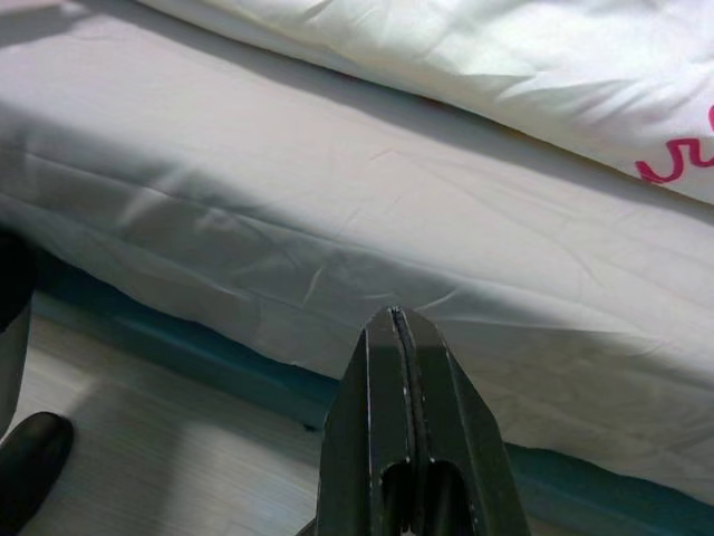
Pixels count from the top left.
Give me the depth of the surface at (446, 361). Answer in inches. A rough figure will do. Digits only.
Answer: 3
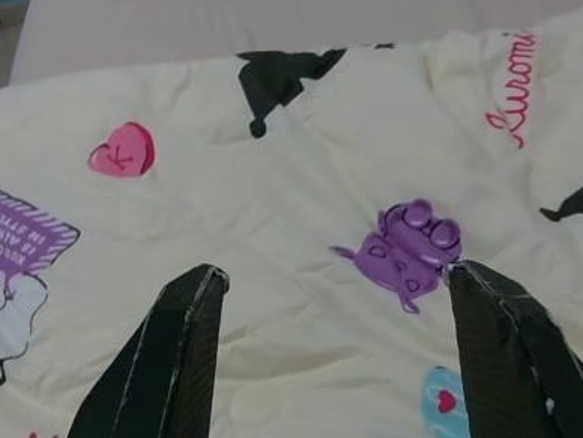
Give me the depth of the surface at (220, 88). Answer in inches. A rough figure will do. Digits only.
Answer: 26
